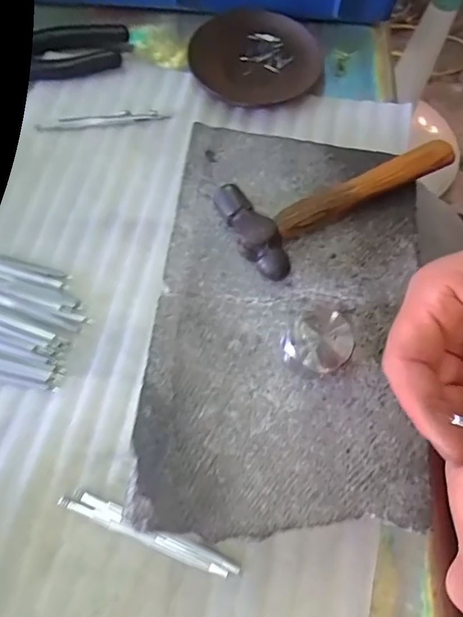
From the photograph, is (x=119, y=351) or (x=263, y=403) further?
(x=119, y=351)

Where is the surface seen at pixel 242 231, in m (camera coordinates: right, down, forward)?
(0.006, -0.043, 0.249)

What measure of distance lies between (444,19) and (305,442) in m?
0.850

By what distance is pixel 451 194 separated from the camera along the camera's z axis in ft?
3.434

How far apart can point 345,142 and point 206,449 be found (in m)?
0.301

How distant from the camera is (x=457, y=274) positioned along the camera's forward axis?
18.6 centimetres

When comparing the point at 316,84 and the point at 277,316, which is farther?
the point at 316,84

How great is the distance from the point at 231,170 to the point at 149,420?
0.541 ft

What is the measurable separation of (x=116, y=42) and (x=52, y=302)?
0.852 ft

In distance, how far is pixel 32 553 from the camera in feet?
0.822

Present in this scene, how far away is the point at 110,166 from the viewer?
1.177 ft

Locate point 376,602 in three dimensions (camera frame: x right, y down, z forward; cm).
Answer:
(8.1, 16.5, 24.9)

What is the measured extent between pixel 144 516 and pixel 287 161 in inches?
8.98

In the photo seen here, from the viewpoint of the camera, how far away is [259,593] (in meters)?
0.246

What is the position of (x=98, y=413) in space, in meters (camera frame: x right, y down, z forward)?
(-0.083, 0.066, 0.279)

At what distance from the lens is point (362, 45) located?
16.54 inches

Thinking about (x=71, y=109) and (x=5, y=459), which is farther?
(x=71, y=109)

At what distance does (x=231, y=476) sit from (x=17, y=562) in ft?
0.447

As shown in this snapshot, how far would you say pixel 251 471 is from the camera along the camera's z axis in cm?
21.9

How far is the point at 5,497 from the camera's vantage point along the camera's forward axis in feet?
0.856

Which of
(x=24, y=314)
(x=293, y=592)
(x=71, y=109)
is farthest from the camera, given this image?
(x=71, y=109)

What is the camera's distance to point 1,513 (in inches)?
10.13

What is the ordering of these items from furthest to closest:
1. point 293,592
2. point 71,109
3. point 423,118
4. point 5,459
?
point 423,118, point 71,109, point 5,459, point 293,592
